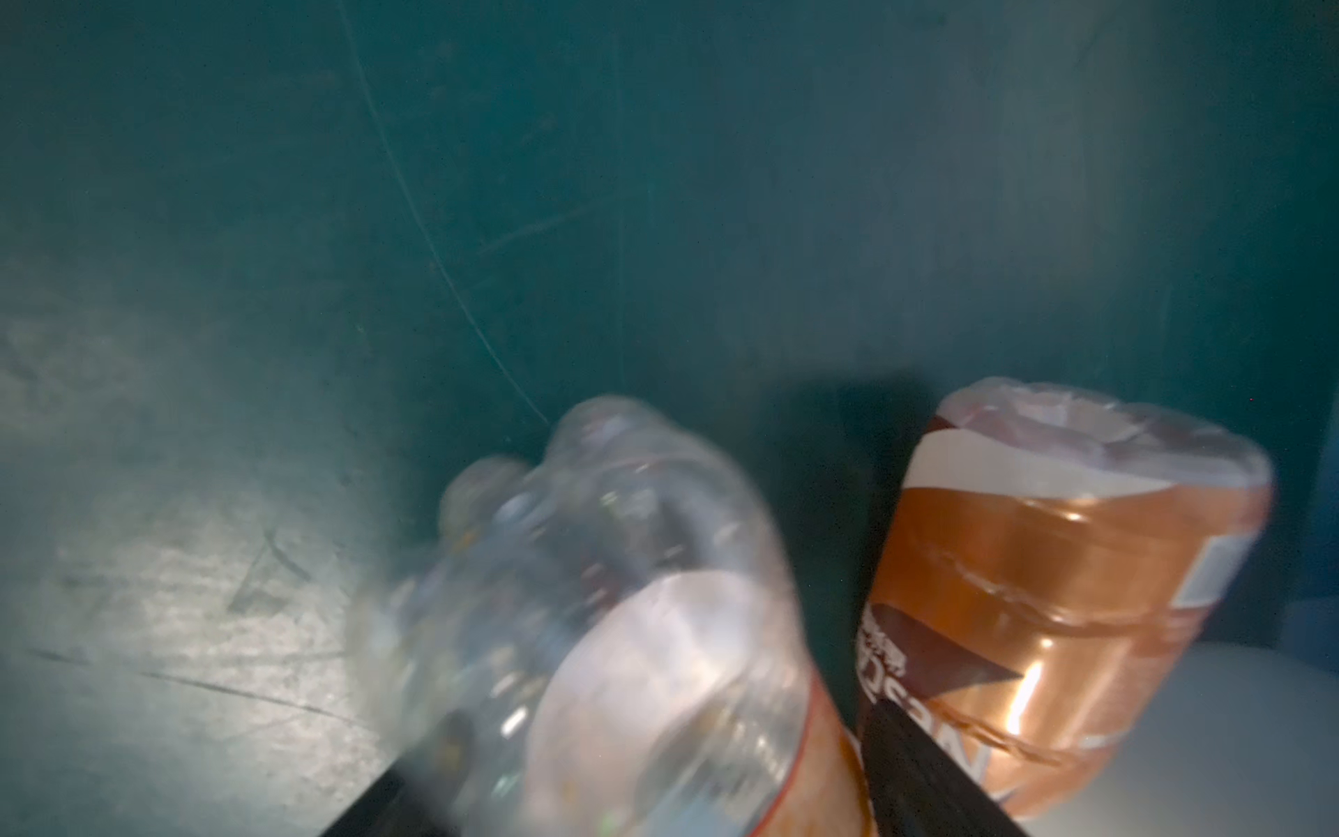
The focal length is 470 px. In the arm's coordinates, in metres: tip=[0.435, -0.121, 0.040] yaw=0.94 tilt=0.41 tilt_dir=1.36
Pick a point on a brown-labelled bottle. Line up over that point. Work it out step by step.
Brown-labelled bottle: at (1050, 579)
Where the gripper would land: (614, 631)
Error right in the picture ~ 0.066 m
Error up in the picture ~ 0.031 m
Picture right, in the arm's axes = (cos(yaw), sin(yaw)) = (cos(0.94), sin(0.94)) = (0.590, 0.808)
Picture up, in the arm's axes = (-sin(yaw), cos(yaw)) = (-0.808, 0.590)
Move = error right * picture right + error up * picture up = 0.066 * (0.590, 0.808) + 0.031 * (-0.808, 0.590) = (0.014, 0.072) m
Goal = tip + move = (0.435, -0.121) + (0.014, 0.072) = (0.449, -0.049) m
Length of the move = sqrt(0.014**2 + 0.072**2) = 0.073 m
Lined up before moving (within 0.02 m)? 0.073 >= 0.02, so no
